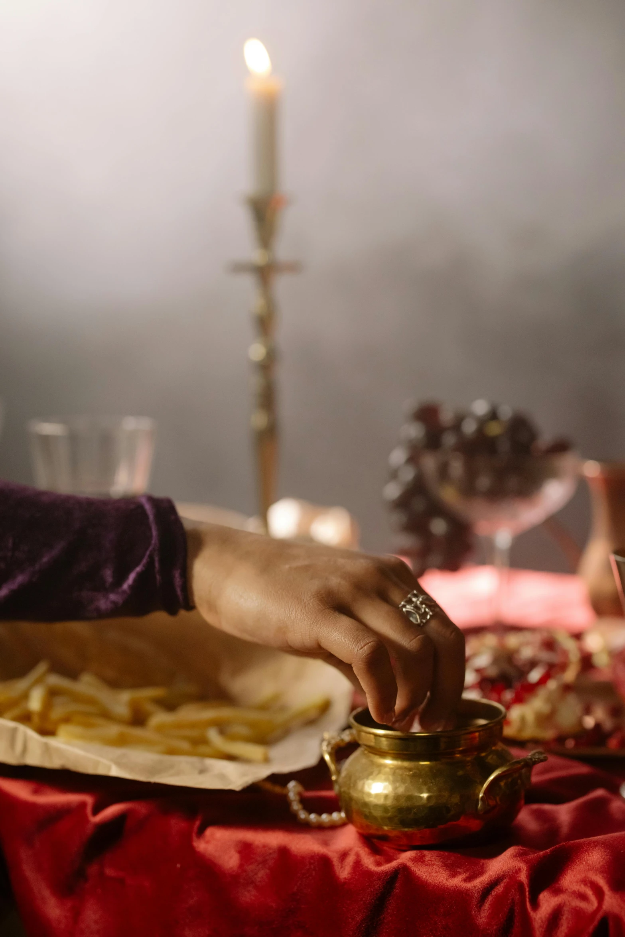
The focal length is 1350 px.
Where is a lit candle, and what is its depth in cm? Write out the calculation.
Position in the image: (262, 116)
Edge pixels: (257, 39), (266, 195)
Size in the image = √((266 - 257)² + (195 - 39)²) = 156 px
Actual size ≈ 11.2 cm
Distance from the camera = focal length × actual size / size in the image = 1350 × 11.2 / 156 = 96.9 cm
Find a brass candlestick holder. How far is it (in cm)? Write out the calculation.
Position in the image: (264, 341)
Edge pixels: (264, 195), (264, 524)
Size in the image = 524 - 195 = 329 px
Actual size ≈ 24.4 cm
Distance from the camera = focal length × actual size / size in the image = 1350 × 24.4 / 329 = 100.1 cm
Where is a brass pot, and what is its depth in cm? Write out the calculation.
Position in the image: (429, 777)
Edge pixels: (334, 782), (545, 758)
Size in the image = √((545 - 334)² + (782 - 758)²) = 212 px
Actual size ≈ 10.3 cm
Distance from the camera = focal length × actual size / size in the image = 1350 × 10.3 / 212 = 65.6 cm
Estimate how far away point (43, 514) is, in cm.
75.2
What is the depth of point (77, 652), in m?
0.859
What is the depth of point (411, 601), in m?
0.672
